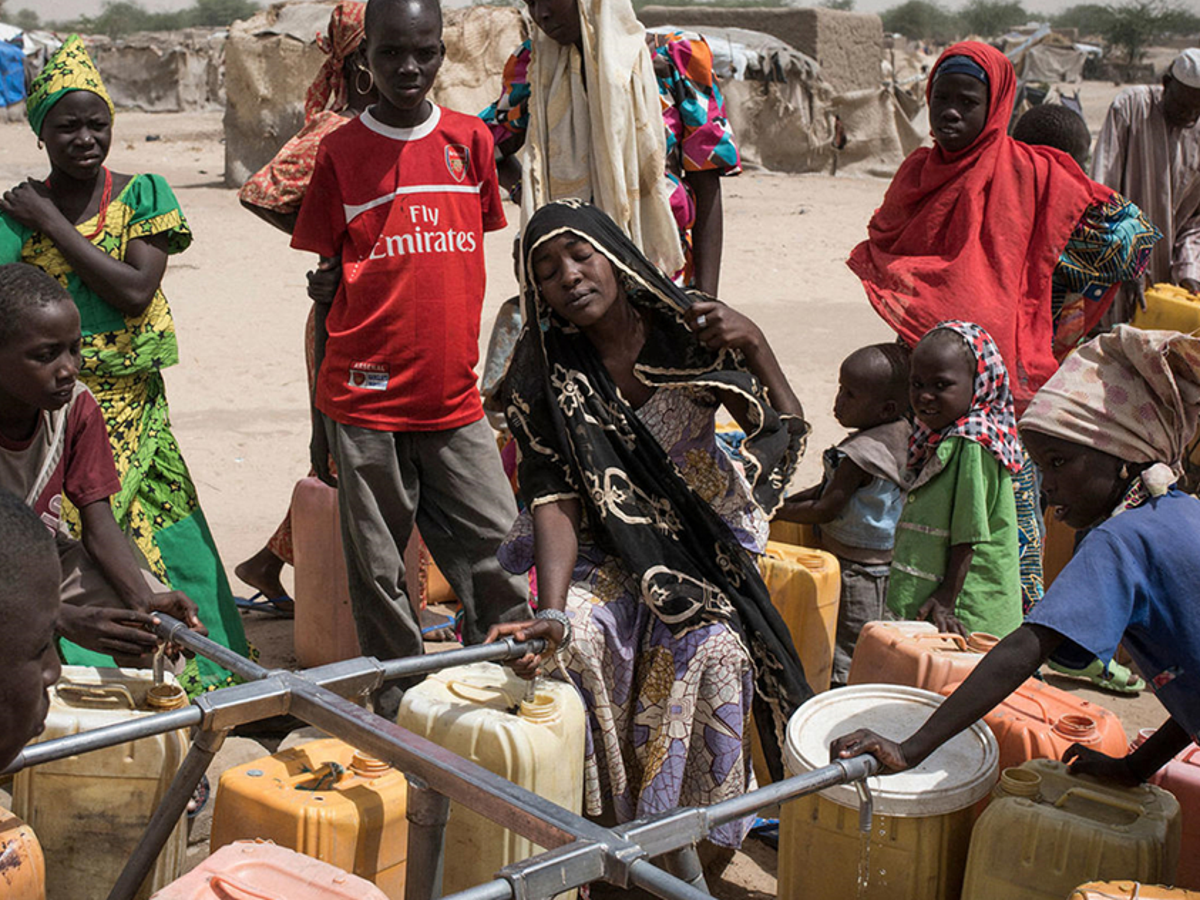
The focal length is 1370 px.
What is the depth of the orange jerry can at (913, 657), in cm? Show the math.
Edge pixels: (859, 636), (991, 649)
Actual span: about 31.5 cm
Span in the image = sqrt((991 - 859)^2 + (649 - 636)^2) = 133 px
Depth = focal length * actual span / span in the image = 1370 * 31.5 / 133 = 324.5 cm
